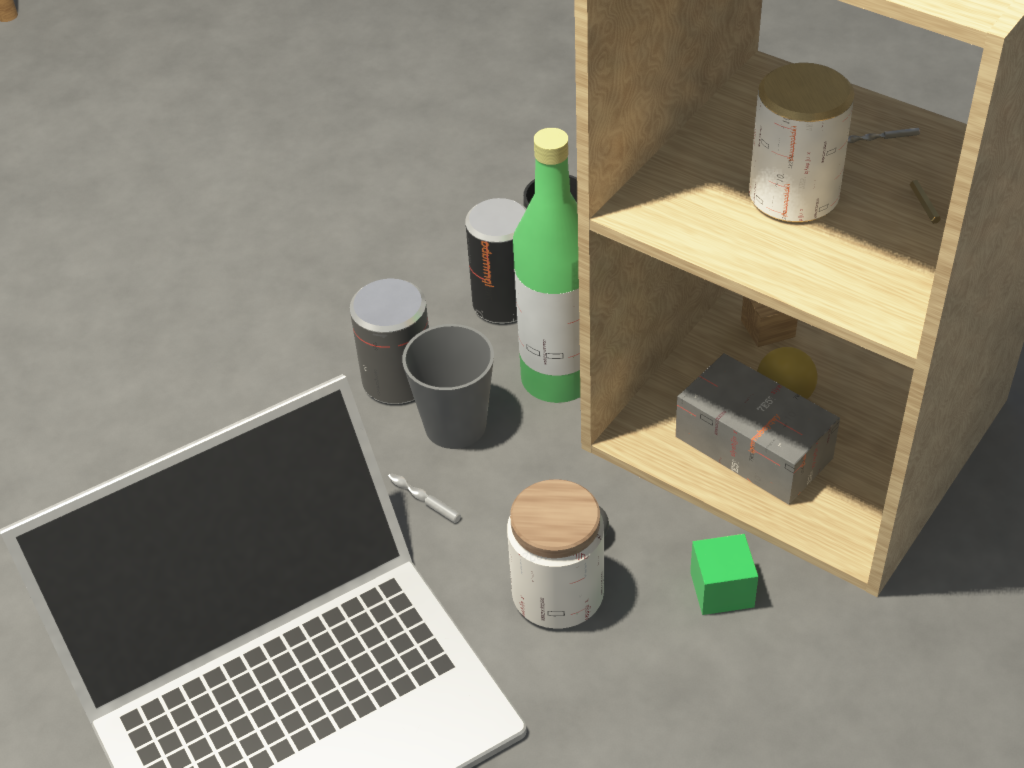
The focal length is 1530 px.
Prompt: Along the viewing direction, how far away is the box at column 756, row 427? [m]
Response: 1.40 m

Prompt: What depth would a depth sensor at the camera report for the spot at column 565, row 595? [m]
Response: 1.30 m

Prompt: In this photo, does the spot at column 915, row 398 lie less than 0.6 m from the point the shot was taken from? Write 1 for yes and 0 for no.
Response: 0

Prompt: Is the spot at column 223, row 728 or the can at column 493, row 258 the nearer one?
Response: the spot at column 223, row 728

Prompt: How far is it from the can at column 493, row 258 over to the spot at column 915, row 398? [m]
Response: 0.51 m

